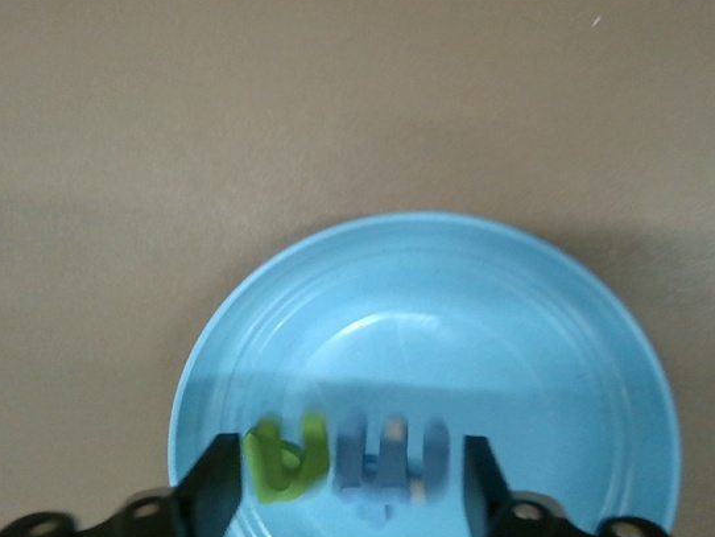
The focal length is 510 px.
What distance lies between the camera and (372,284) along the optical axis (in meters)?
0.208

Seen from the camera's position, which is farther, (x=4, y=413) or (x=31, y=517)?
(x=4, y=413)

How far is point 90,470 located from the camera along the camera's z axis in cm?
23.5

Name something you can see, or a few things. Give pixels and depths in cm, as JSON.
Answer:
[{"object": "blue letter", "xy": [392, 458], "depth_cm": 21.2}, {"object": "green letter", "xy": [284, 458], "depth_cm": 21.7}]

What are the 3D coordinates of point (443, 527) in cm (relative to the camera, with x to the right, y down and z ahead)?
(3.7, 11.2, 21.6)

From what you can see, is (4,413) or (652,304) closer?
(652,304)

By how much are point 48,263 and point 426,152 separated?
0.566 ft

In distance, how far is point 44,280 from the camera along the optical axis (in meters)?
0.232

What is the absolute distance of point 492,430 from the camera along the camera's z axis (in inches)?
8.35

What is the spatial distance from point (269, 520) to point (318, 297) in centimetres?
10.0

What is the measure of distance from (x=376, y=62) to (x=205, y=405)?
0.520ft

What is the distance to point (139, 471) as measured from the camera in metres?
0.233

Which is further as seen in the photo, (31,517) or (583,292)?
(583,292)

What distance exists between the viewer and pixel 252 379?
216 mm

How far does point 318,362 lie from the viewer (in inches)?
8.54

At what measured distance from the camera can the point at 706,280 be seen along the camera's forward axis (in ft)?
0.676

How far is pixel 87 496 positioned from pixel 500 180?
233 millimetres

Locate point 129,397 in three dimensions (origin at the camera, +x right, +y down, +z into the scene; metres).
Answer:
(-0.102, 0.058, 0.232)
